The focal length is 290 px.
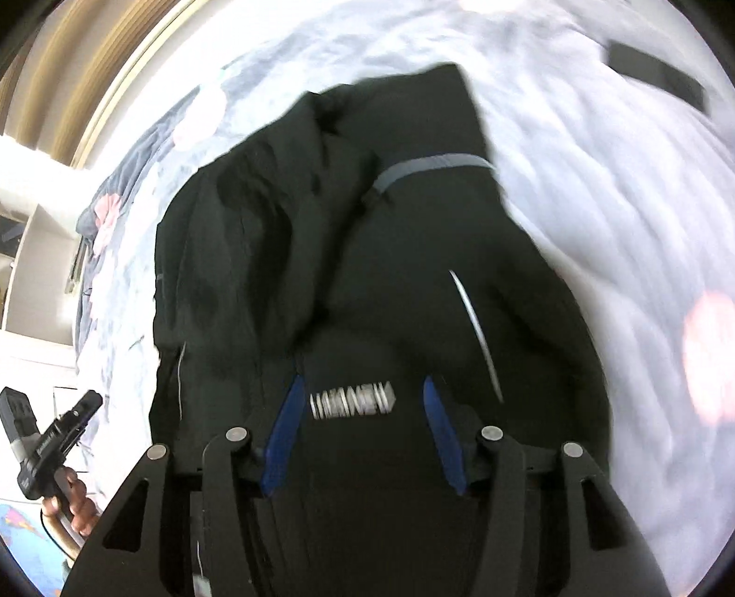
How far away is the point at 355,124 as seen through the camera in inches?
10.09

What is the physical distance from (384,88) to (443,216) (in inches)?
6.97

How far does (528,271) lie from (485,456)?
0.15 metres

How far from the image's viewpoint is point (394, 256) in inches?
8.63

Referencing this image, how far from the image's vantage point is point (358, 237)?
23.3 cm

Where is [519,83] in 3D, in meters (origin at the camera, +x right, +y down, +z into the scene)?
(0.177, -0.251, 0.227)

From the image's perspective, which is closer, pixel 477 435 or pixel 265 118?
pixel 477 435

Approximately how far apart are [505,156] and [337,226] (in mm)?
173

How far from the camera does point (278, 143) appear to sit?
0.851 ft

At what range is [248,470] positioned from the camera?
6.3 centimetres

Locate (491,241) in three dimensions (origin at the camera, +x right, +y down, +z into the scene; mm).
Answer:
(91, -42, 193)

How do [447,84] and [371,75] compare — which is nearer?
[447,84]

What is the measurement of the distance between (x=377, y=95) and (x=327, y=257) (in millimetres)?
193

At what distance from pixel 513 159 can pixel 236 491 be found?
297 mm

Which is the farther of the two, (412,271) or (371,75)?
(371,75)

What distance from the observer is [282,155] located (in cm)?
25.5

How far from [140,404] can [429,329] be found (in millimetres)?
590

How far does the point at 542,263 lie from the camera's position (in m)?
0.18

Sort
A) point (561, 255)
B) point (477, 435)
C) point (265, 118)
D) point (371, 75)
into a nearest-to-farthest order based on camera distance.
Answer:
point (477, 435), point (561, 255), point (371, 75), point (265, 118)

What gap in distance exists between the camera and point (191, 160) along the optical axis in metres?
0.50

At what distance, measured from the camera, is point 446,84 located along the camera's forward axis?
228mm

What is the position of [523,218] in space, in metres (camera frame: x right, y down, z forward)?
(0.131, -0.068, 0.210)

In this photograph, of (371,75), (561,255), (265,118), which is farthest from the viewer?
(265,118)
